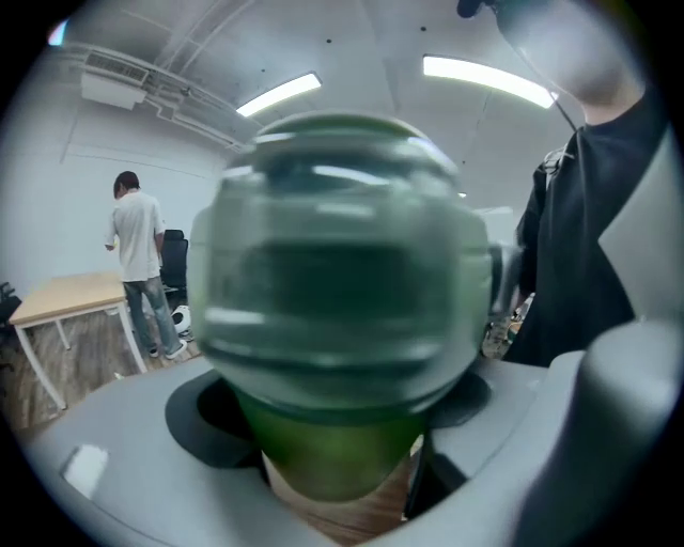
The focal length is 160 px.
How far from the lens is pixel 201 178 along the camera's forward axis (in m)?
2.169

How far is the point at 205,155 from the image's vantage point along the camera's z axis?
2067mm

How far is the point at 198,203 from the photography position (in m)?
2.268

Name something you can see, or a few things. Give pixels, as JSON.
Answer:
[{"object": "cup", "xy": [321, 459]}]
